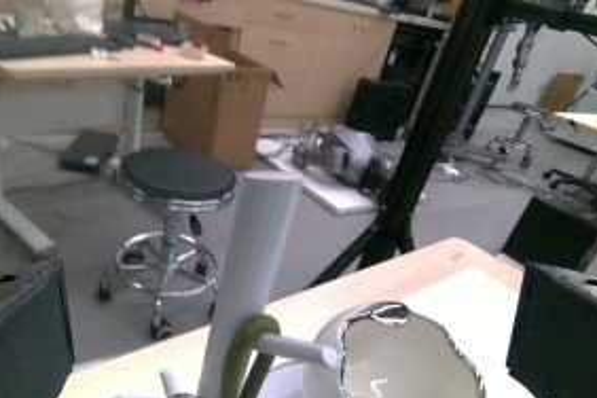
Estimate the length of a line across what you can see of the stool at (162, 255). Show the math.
Physical size ≈ 51.8 cm
Endpoints: (150, 327), (182, 150)
Size in the image = √((182 − 150)² + (327 − 150)²) = 180 px
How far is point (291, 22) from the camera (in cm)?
283.4
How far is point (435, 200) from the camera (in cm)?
266.1
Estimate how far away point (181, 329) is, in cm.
136.9
